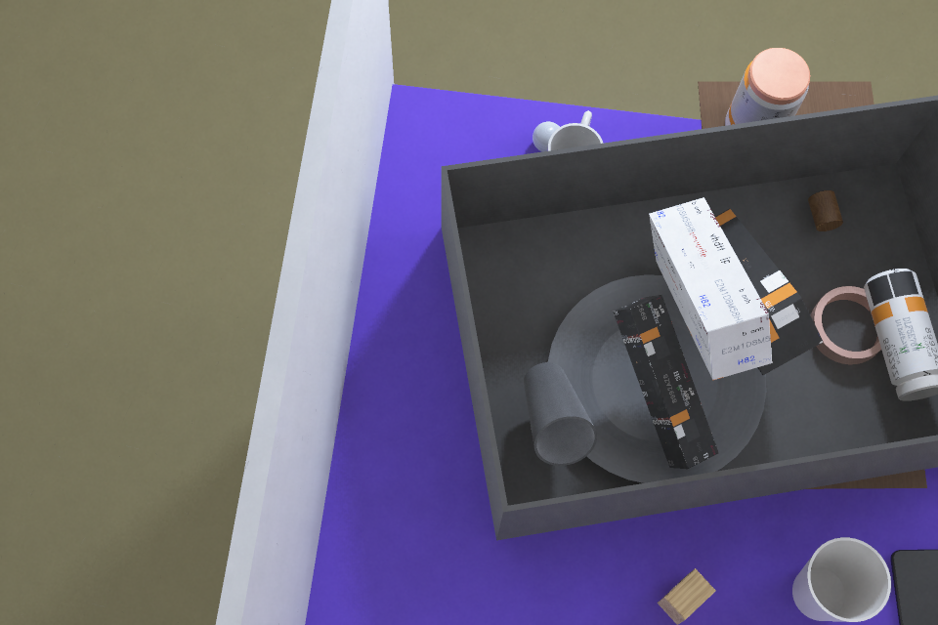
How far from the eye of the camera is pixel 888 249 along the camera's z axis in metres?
1.581

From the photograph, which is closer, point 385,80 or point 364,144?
point 364,144

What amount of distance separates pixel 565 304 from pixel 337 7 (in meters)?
0.511

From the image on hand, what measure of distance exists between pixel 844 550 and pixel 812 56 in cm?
152.9

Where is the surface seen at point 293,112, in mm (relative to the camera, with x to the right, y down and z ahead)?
(-359, -409, 2569)

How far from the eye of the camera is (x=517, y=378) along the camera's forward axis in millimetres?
1513

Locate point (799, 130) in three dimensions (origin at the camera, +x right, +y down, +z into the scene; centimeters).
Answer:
(39.0, -21.5, 148.0)

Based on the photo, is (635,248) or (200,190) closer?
(635,248)

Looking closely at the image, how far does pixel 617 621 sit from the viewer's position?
142.0 cm

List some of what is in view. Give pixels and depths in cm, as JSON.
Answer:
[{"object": "cup", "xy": [552, 406], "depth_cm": 138.3}]

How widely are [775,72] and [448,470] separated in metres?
0.616

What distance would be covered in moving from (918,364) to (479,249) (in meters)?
0.538

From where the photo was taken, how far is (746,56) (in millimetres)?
2636

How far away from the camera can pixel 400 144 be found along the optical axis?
5.320 feet

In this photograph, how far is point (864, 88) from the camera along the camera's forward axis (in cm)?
166.2

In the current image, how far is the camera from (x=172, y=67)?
2599 millimetres

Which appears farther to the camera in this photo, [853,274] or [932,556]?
[853,274]

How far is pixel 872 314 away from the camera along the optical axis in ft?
4.919
